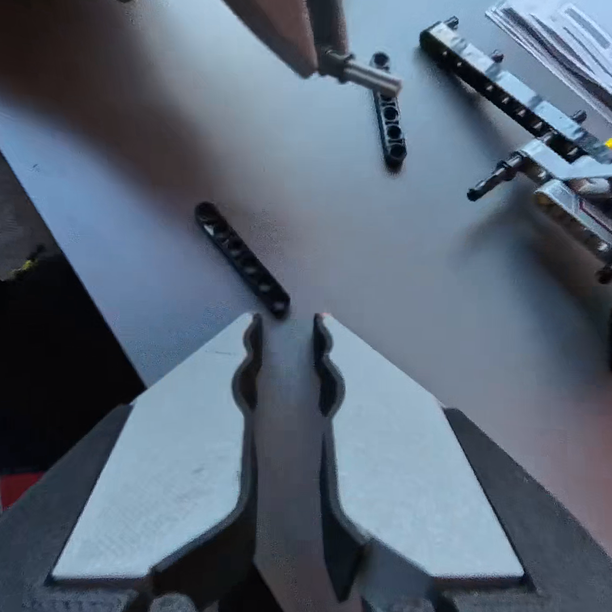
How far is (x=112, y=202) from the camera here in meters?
0.162

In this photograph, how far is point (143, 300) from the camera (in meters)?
0.153

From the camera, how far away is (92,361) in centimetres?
30.2

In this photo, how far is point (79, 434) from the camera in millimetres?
279

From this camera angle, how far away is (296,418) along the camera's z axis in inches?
5.76

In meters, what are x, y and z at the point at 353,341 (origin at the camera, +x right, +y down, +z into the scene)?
(0.012, 0.011, 0.122)

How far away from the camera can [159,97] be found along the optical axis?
7.04 inches

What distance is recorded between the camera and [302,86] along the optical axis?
18.9 cm

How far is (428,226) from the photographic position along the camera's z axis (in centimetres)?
17.7

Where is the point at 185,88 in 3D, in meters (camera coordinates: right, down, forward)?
(-0.046, -0.079, 0.182)

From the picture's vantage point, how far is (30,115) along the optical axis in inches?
6.65

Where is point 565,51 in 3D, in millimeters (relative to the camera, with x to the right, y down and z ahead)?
(105, -101, 208)
